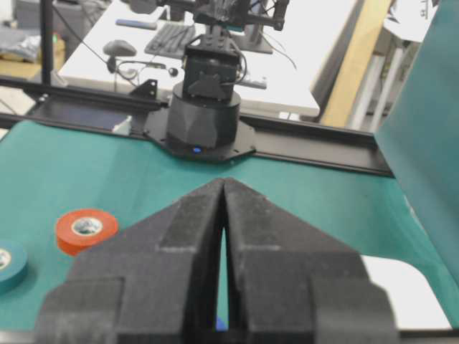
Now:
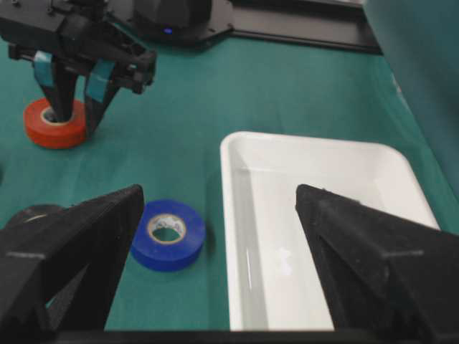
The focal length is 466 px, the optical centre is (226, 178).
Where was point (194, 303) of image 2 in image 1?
out of view
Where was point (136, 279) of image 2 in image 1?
out of view
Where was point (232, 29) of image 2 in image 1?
[254, 151]
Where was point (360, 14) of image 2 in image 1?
[371, 142]
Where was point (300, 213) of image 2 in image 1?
on the gripper
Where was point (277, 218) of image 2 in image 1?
hidden
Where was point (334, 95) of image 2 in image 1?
[350, 213]
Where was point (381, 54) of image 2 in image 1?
[393, 177]
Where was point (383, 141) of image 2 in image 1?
[399, 258]
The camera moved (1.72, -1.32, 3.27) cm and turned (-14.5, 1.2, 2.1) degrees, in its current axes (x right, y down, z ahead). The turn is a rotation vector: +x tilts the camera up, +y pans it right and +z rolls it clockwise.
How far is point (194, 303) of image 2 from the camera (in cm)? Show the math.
Match in image 1: out of view, so can't triangulate
Estimated depth ~ 41.1 cm
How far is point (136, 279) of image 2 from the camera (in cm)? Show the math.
Match in image 1: out of view, so can't triangulate
Estimated depth ~ 41.7 cm
